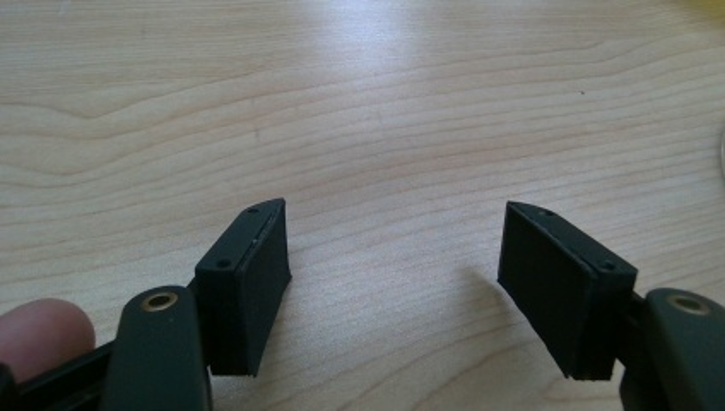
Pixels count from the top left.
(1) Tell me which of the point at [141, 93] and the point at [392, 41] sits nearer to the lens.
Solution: The point at [141, 93]
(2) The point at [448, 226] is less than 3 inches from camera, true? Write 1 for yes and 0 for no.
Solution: 0
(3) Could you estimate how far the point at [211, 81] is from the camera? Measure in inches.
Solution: 5.7 inches
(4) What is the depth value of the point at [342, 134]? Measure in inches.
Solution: 5.3 inches
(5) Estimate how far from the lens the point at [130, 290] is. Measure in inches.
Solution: 4.0 inches
